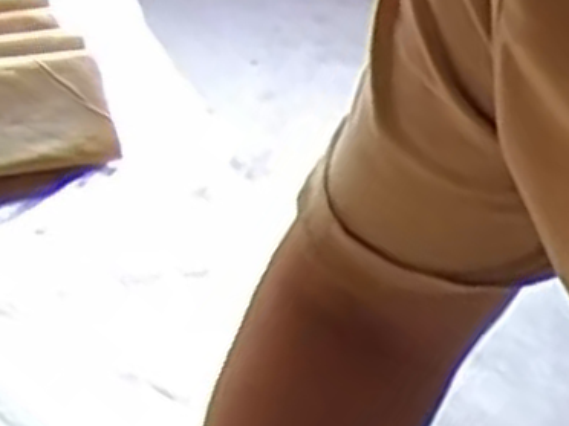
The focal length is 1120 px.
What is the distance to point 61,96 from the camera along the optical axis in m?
0.996

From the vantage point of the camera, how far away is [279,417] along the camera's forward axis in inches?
16.02

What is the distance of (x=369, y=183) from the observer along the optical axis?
374mm

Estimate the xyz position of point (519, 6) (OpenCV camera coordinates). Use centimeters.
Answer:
(5.8, -5.1, 28.9)

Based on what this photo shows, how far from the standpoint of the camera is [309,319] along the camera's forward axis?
0.410 m

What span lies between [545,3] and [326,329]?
0.533 feet

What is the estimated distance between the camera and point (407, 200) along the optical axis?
0.364 meters

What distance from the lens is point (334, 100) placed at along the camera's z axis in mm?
2632

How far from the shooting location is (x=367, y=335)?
0.410 m

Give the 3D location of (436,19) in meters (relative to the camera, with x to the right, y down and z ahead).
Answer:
(0.043, -0.055, 0.327)

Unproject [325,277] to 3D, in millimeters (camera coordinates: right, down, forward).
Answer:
(15, 23, 408)

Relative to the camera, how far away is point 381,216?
370mm

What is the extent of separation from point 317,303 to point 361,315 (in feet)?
0.055

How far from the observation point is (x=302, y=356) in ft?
1.341
